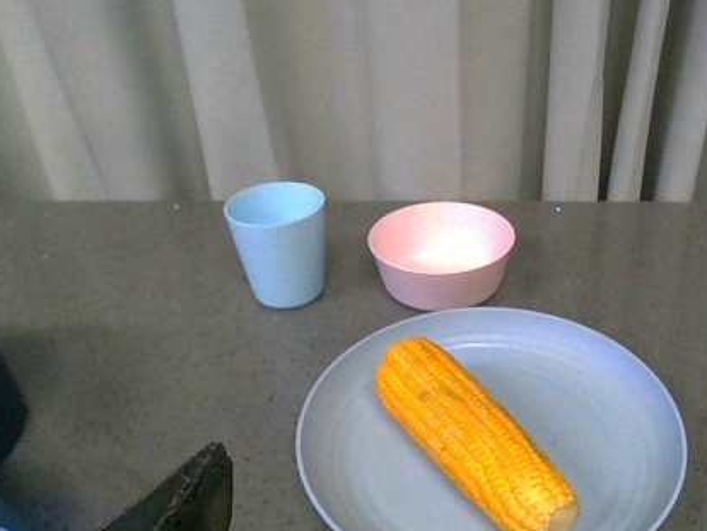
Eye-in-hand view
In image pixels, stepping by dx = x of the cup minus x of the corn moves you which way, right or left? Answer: Left.
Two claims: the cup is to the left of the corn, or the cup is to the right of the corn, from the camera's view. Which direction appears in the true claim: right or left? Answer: Left.
